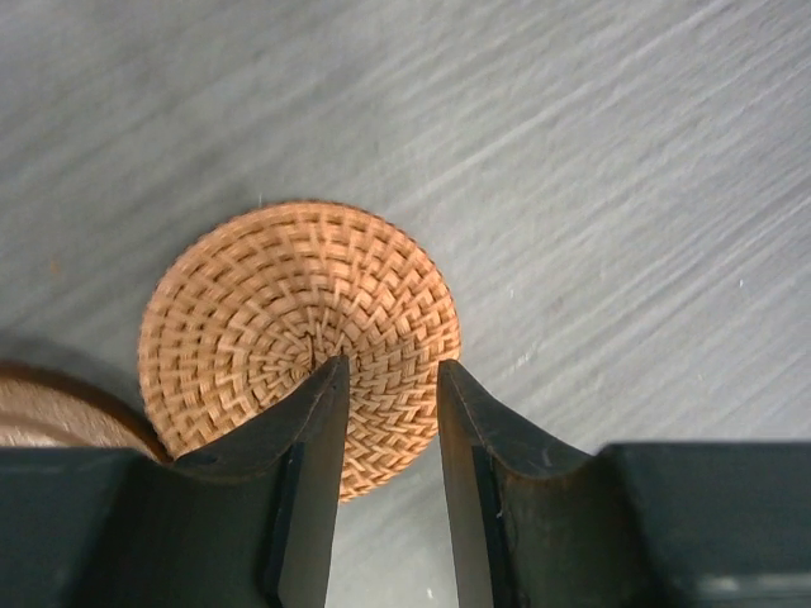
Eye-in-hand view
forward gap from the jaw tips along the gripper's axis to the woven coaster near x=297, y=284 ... 16 millimeters
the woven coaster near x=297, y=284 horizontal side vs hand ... left
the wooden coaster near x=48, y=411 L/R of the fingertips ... left
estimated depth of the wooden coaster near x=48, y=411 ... 136 millimeters
